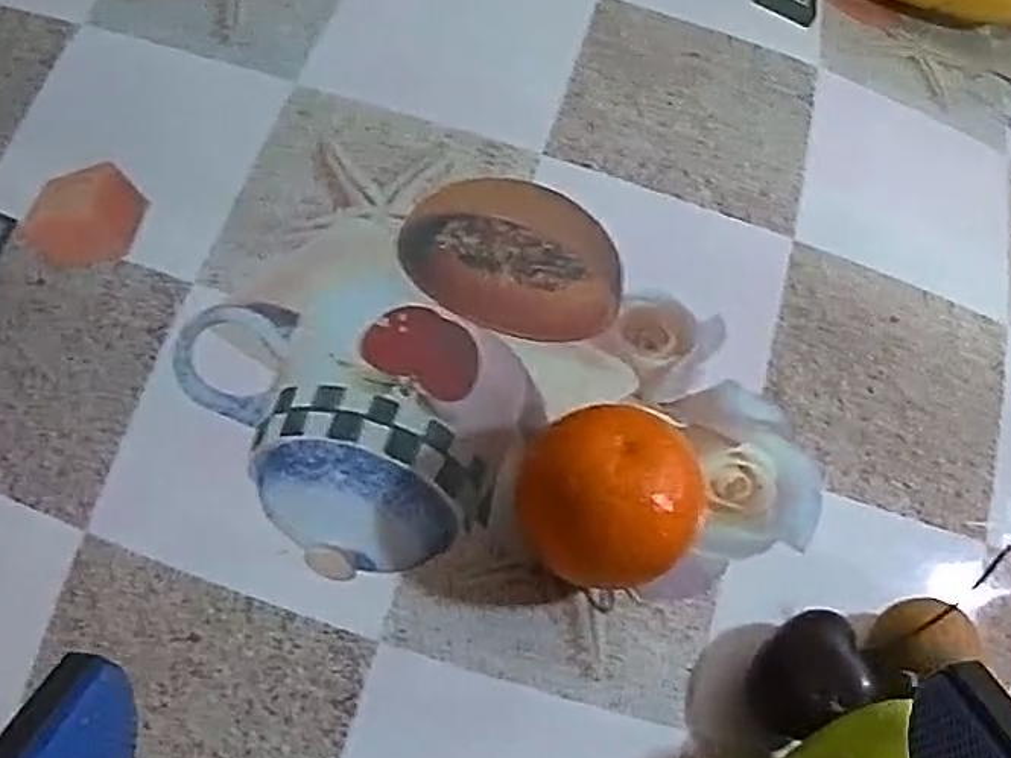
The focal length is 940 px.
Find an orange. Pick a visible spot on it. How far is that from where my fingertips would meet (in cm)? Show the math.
Where the fingertips would meet: at (513, 630), depth ≈ 13.1 cm
Orange: at (613, 494), depth ≈ 16.9 cm
Ahead = object depth − fingertip depth = 16.9 − 13.1 = 3.8 cm
Right of the fingertips ≈ 1.8 cm
Down from the fingertips ≈ -1.5 cm
Distance = √(ahead² + right² + down²) = √(3.8² + 1.8² + (-1.5)²) = 4.5 cm
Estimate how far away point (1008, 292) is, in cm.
23.4
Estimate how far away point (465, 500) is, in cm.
19.6
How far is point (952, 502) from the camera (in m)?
0.210
